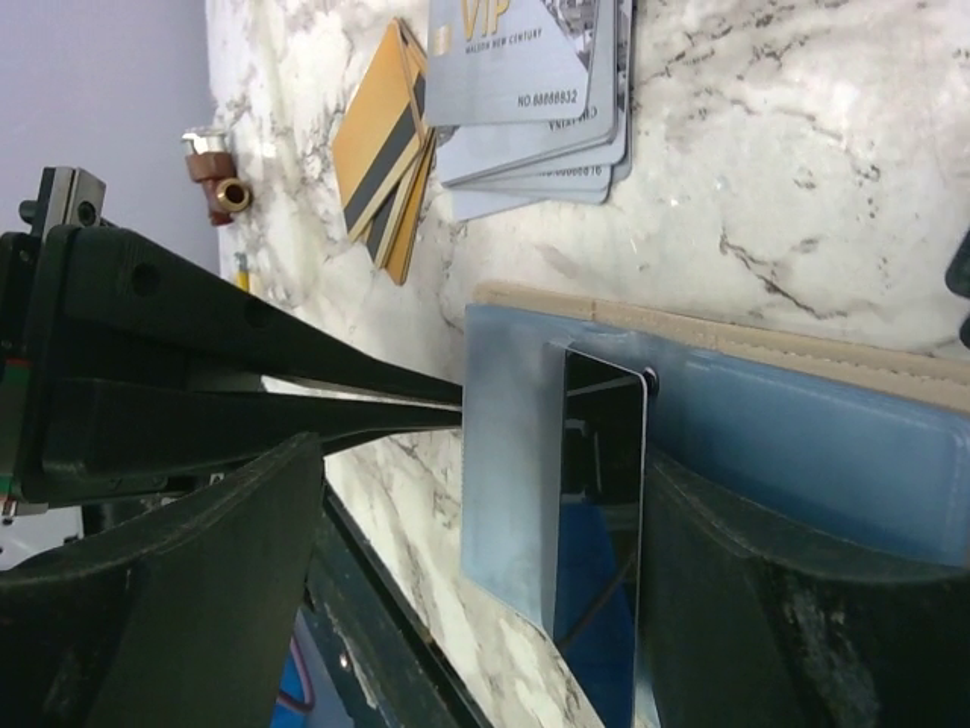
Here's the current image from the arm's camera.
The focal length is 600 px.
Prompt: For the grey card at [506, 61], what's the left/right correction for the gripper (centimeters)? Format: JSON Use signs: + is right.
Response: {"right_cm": 1.2}

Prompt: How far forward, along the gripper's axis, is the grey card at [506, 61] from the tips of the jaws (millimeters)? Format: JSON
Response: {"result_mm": 91}

